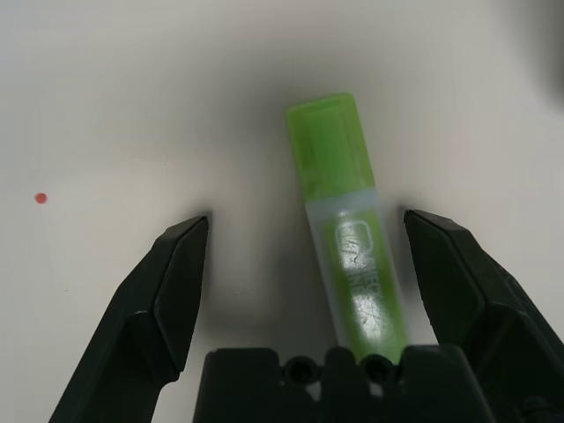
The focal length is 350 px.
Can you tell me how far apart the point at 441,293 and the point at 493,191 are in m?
0.057

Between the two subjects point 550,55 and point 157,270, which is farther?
point 550,55

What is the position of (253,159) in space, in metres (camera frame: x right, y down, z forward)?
(-0.012, -0.022, 0.136)

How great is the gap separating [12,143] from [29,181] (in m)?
0.018

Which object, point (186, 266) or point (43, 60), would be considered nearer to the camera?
point (186, 266)

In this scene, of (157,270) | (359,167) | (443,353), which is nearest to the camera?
(443,353)

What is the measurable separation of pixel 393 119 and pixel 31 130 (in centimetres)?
14.6

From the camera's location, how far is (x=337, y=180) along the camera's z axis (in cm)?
12.3

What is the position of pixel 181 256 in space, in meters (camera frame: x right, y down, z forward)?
(-0.028, 0.012, 0.096)

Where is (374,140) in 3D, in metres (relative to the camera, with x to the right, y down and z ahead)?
(0.035, -0.028, 0.133)

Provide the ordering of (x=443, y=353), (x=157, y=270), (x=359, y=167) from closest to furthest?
(x=443, y=353) → (x=157, y=270) → (x=359, y=167)

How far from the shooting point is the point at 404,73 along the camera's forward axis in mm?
133

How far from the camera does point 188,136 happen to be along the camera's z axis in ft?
0.452

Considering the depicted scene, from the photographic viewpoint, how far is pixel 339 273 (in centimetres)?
12.4

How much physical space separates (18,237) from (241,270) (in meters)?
0.093

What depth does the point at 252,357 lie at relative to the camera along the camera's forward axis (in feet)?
0.211

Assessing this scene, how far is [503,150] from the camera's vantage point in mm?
130

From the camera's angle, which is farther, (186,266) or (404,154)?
(404,154)

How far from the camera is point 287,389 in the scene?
5.8 cm

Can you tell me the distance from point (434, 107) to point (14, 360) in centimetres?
19.4

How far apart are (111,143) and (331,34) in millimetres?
97

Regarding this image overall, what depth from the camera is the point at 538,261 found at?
0.424 feet

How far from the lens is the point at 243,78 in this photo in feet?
0.449
